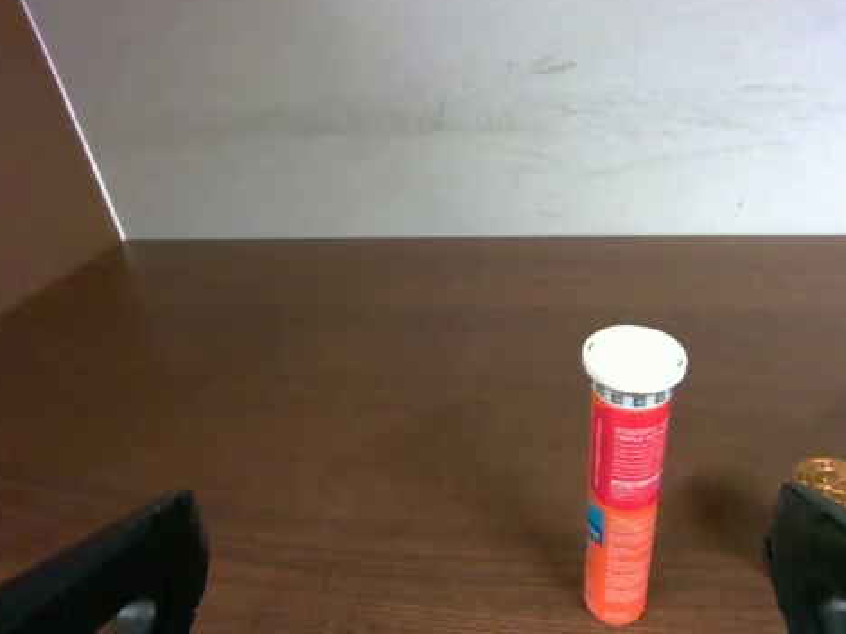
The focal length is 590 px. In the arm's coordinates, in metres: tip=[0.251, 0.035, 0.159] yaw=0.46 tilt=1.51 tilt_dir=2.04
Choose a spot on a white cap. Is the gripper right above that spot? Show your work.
White cap: at (634, 360)
Spot straight below the gripper: below the picture
Error right in the picture ≈ 0.044 m
Error up in the picture ≈ 0.089 m
Picture right, in the arm's axes = (cos(yaw), sin(yaw)) = (cos(0.46), sin(0.46)) = (0.896, 0.444)
Picture up, in the arm's axes = (-sin(yaw), cos(yaw)) = (-0.444, 0.896)
Move = error right × picture right + error up × picture up = 0.044 × (0.896, 0.444) + 0.089 × (-0.444, 0.896) = (0.000, 0.099) m
New position = tip + move = (0.251, 0.035) + (0.000, 0.099) = (0.251, 0.134) m
Length of the move = √(0.000² + 0.099²) = 0.099 m
Lined up (within 0.02 m)? 0.099 ≥ 0.02, so no
